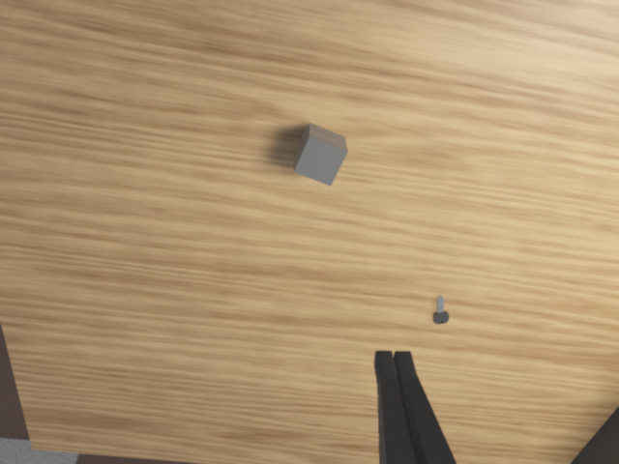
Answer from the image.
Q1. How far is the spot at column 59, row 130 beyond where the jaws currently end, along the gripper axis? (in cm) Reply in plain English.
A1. For the fingertips to be even with the spot at column 59, row 130, the arm must advance 31.3 centimetres.

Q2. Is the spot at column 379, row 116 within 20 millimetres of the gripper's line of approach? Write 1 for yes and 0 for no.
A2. 0

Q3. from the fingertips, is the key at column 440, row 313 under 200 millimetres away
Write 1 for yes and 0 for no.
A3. 0

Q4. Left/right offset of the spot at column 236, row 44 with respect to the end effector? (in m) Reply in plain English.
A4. The off-center distance of the spot at column 236, row 44 from the gripper centerline is 0.093 metres left.

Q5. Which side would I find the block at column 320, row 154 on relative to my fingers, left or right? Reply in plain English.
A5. Compared with the jaws, the block at column 320, row 154 is off to the left.

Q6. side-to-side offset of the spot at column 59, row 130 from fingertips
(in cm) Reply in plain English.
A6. The side offset from the fingertips to the spot at column 59, row 130 works out to 27.1 centimetres left.

